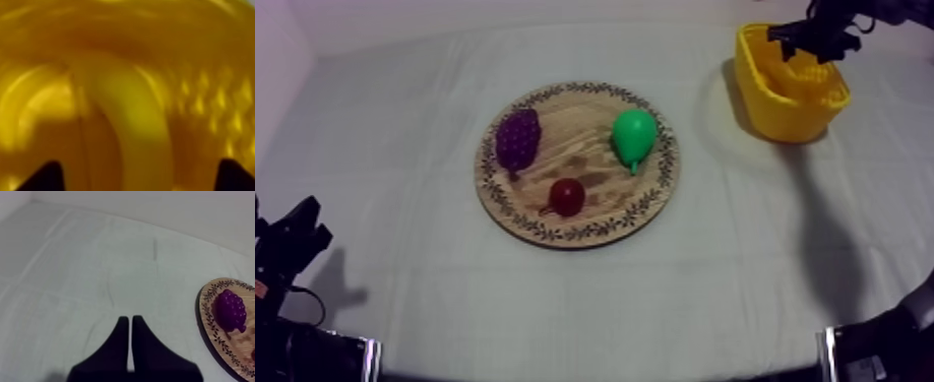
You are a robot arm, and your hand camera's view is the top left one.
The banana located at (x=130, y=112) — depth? About 22.2cm from the camera.
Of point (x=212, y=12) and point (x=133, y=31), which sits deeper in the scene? Point (x=133, y=31) is more distant.
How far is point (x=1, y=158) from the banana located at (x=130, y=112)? I'd say 9.1cm.
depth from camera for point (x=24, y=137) Approximately 22.1cm.
